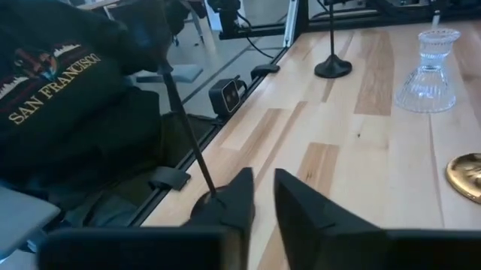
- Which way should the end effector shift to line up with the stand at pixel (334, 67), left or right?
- right
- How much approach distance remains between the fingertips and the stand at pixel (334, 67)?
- 37 cm
